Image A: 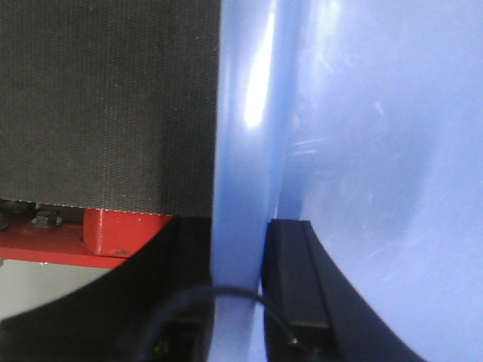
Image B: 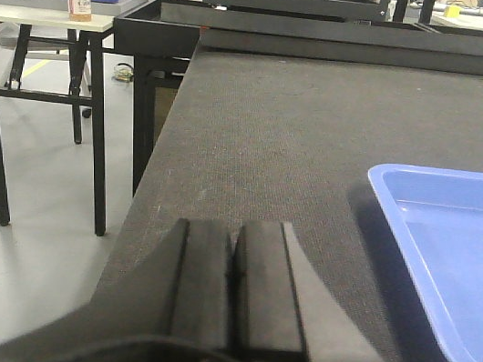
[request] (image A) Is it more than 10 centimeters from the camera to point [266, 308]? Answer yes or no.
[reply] no
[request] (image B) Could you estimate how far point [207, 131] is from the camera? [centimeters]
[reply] 56.3
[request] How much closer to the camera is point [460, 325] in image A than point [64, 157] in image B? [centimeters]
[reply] 176.7
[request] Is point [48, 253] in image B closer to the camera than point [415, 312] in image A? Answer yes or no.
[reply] no
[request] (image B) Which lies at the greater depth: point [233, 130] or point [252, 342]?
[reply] point [233, 130]
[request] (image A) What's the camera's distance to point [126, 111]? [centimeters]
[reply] 19.9
